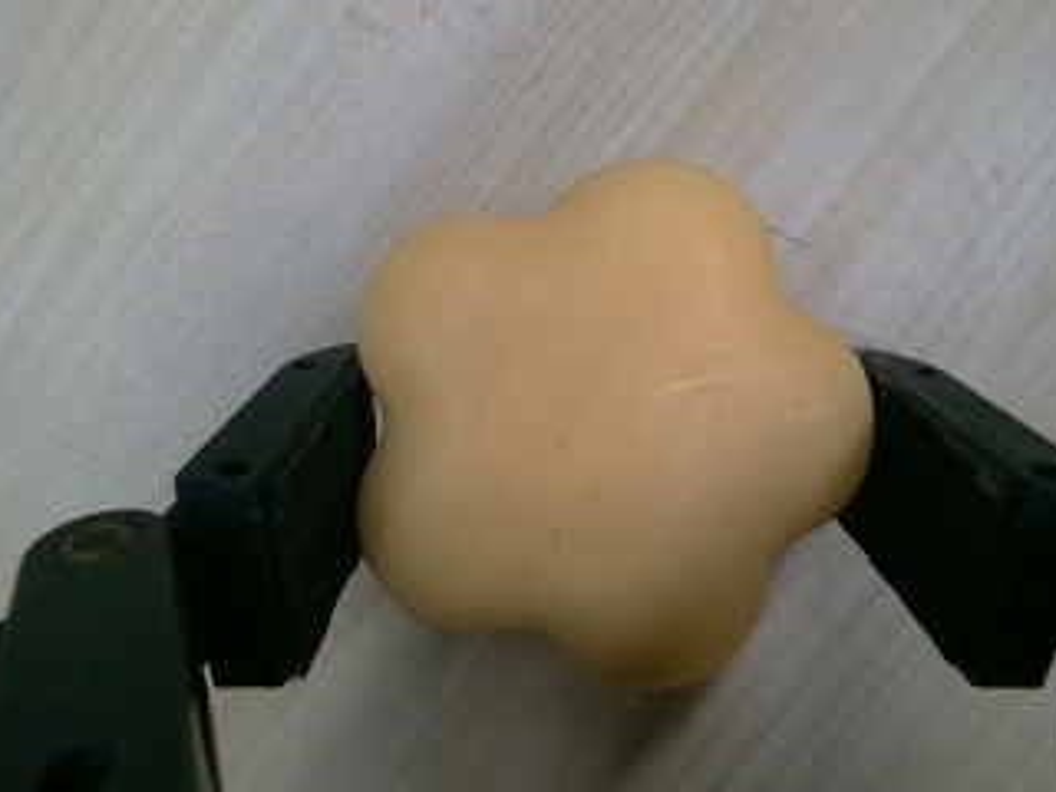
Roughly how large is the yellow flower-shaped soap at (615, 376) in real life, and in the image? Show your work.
Physical size ≈ 6.0 cm
Endpoints: (615, 166), (615, 681)
Size in the image = 681 - 166 = 515 px
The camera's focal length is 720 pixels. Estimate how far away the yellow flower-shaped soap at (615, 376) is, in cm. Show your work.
Depth = focal length · physical size / size in the image = 720 · 6.0 / 515 = 8.4 cm
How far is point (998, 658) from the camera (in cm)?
7.5
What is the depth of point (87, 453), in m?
0.115
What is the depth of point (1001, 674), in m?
0.076
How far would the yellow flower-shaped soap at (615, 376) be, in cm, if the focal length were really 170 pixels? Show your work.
Depth = focal length · physical size / size in the image = 170 · 6.0 / 515 = 2.0 cm
